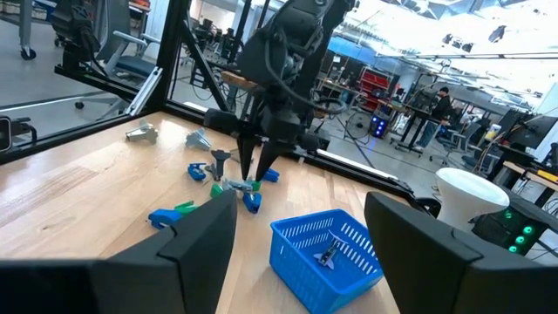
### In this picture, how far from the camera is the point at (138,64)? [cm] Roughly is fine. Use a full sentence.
Seen from the camera, the point at (138,64) lies at a depth of 244 cm.

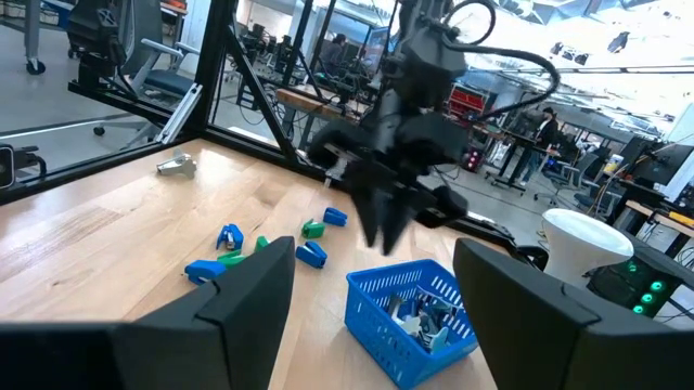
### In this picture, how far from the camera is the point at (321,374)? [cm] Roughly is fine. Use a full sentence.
Seen from the camera, the point at (321,374) lies at a depth of 31 cm.

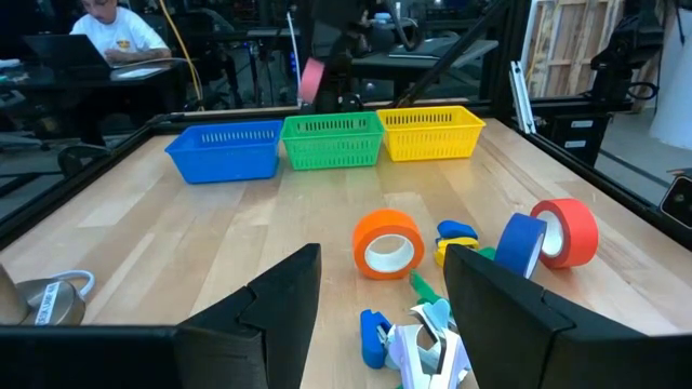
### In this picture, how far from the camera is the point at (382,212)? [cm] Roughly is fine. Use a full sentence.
Seen from the camera, the point at (382,212) lies at a depth of 30 cm.

